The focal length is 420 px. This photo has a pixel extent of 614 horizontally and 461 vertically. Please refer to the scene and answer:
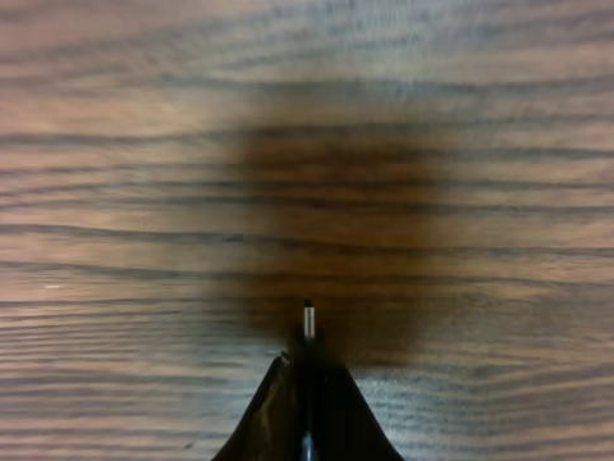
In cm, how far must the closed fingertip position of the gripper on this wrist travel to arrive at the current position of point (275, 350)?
1.5

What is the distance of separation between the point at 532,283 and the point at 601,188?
26 millimetres

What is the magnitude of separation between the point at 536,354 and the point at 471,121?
2.29 inches

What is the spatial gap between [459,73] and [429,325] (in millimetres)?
58

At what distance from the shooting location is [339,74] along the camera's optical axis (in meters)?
0.089

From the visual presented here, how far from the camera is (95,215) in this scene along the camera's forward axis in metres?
0.101

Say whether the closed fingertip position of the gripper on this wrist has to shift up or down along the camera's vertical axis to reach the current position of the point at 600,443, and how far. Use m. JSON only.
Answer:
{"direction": "down", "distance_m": 0.020}

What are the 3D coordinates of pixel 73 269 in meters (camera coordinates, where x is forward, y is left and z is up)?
(0.105, 0.058, -0.010)

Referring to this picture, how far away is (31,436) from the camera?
11.7 cm

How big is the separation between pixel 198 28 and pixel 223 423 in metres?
0.097

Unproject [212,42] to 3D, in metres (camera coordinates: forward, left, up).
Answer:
(0.090, 0.020, 0.041)

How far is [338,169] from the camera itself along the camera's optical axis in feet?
0.306

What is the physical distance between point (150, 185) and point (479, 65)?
3.07 inches

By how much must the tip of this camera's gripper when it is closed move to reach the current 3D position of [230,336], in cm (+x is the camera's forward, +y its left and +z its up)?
(1.0, 2.2, 0.8)

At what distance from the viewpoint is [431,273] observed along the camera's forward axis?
96 mm

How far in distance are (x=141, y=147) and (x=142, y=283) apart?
0.033m

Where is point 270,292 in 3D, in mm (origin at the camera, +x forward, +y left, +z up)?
(101, 9, -15)

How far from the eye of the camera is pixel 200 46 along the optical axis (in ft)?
0.298

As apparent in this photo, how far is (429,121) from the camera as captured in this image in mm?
89

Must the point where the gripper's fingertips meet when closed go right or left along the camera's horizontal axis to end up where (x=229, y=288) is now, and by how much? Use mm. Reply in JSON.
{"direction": "left", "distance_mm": 22}

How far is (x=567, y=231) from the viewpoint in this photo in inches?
3.60

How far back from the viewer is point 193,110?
0.307 feet
